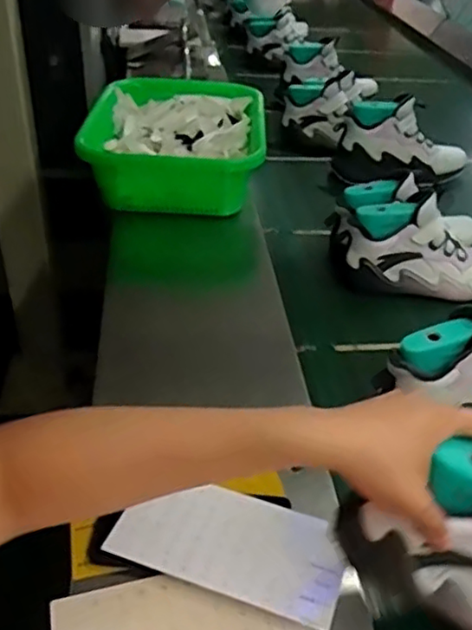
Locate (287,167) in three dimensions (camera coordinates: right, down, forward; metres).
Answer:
(0.109, -0.308, 1.320)

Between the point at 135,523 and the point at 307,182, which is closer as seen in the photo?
the point at 135,523

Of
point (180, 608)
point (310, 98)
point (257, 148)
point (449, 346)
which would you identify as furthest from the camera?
point (310, 98)

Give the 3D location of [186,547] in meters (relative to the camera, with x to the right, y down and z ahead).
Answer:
(-0.041, 0.193, 0.530)

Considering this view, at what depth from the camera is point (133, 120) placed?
1178 mm

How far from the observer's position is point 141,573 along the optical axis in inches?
20.50

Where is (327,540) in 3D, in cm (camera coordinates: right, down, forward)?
(7.7, 18.9, 52.8)

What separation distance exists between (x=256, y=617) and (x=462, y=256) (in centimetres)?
61.1

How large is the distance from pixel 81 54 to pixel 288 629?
1.25 metres

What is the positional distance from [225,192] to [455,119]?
115.0 centimetres

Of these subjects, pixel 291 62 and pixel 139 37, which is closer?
pixel 291 62

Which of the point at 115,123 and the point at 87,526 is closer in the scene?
the point at 87,526

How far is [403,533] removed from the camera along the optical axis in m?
0.44

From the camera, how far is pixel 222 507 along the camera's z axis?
0.57 m

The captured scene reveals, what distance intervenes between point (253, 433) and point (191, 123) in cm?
85.2

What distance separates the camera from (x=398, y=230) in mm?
881

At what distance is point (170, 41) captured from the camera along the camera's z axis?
1716 mm

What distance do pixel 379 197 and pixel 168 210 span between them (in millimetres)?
345

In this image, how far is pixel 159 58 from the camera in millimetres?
1753

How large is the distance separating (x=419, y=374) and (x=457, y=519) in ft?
0.78

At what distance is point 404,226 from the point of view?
87.8 centimetres

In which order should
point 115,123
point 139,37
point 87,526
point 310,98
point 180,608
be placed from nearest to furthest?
point 180,608 → point 87,526 → point 115,123 → point 310,98 → point 139,37

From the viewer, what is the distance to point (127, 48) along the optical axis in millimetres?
1817
